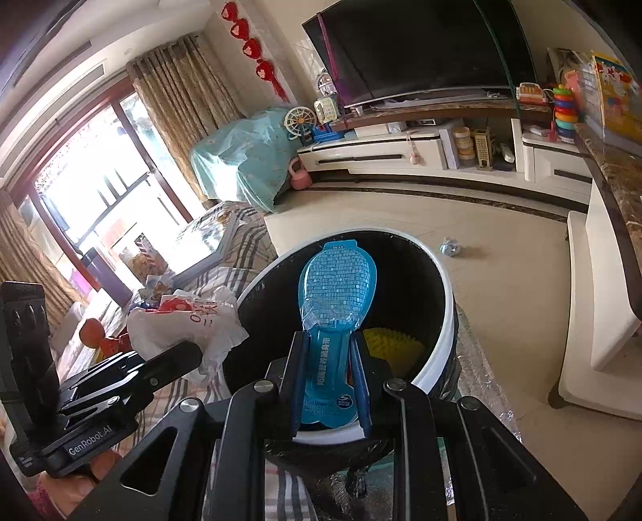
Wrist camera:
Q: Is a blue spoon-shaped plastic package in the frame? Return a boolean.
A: True
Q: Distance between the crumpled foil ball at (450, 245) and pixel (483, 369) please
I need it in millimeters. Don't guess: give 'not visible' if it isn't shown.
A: Approximately 578 millimetres.
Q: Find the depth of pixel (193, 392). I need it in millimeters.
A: Approximately 214 millimetres.
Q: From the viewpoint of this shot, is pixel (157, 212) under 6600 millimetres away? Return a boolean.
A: True
